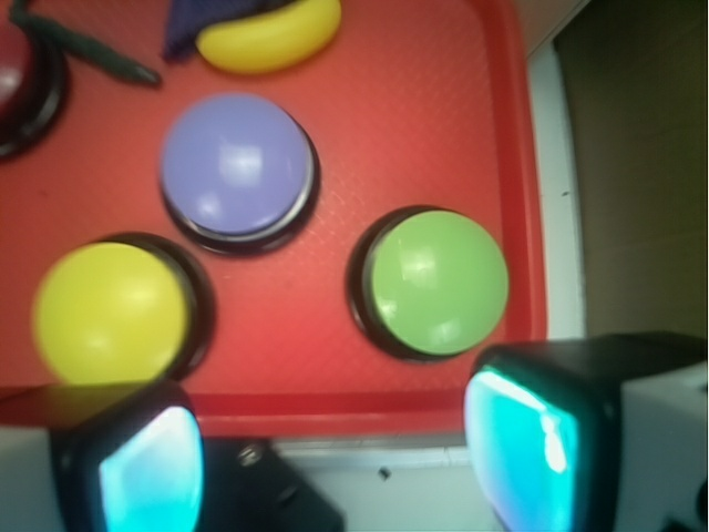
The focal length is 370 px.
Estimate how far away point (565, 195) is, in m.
0.230
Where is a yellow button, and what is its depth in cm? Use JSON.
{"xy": [112, 310], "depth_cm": 16.5}
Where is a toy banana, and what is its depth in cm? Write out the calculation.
Location: (271, 41)
Edges: (206, 58), (340, 19)
Size in pixels = sqrt((340 - 206)^2 + (58 - 19)^2) = 140 px
Physical size ≈ 8.4 cm
Depth = focal length * physical size / size in pixels = 370 * 8.4 / 140 = 22.2 cm
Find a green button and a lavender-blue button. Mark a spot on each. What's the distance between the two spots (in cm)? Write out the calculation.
Green button: pixel (439, 270), depth ≈ 17.5 cm
Lavender-blue button: pixel (239, 161), depth ≈ 17.7 cm
Offset in the image plane ≈ 11.0 cm
Depth offset = 17.7 - 17.5 = 0.2 cm
Distance = sqrt(offset in the image plane^2 + depth offset^2) = sqrt(11.0^2 + 0.2^2) = 11.0 cm
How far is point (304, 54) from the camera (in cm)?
21.3
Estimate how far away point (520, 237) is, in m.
0.208
